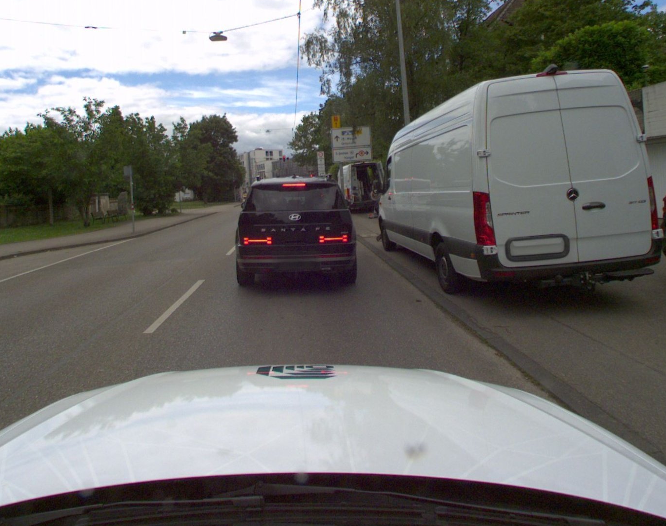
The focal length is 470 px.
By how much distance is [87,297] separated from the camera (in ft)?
23.0

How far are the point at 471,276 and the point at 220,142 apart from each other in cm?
5602

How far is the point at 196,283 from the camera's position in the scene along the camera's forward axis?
7.63 m

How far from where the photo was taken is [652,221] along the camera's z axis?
5426mm

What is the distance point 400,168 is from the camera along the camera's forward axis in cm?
866

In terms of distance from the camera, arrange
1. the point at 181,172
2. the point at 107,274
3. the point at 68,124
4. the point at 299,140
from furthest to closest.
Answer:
the point at 299,140
the point at 181,172
the point at 68,124
the point at 107,274

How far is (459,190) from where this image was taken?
5713mm

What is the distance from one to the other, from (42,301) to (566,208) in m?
7.21

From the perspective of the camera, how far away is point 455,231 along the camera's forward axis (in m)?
6.03

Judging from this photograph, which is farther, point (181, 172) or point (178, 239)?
point (181, 172)

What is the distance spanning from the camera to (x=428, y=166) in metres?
6.91

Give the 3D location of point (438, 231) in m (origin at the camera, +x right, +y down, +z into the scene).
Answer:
(1.39, -0.45, 6.60)

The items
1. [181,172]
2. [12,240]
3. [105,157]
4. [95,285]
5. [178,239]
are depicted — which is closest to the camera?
[95,285]

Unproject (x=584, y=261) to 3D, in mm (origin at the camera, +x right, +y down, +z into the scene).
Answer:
(2626, -49, 5348)

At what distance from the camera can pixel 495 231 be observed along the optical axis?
531 cm

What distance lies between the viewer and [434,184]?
667 centimetres

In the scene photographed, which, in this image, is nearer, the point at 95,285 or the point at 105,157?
the point at 95,285

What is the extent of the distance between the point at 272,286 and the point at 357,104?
1792 cm

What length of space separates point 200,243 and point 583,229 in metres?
10.7

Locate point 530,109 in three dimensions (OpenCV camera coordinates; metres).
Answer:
(2.12, -1.66, 5.17)

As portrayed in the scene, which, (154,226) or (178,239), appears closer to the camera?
(178,239)

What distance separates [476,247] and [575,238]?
39.8 inches

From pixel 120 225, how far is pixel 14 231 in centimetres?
502
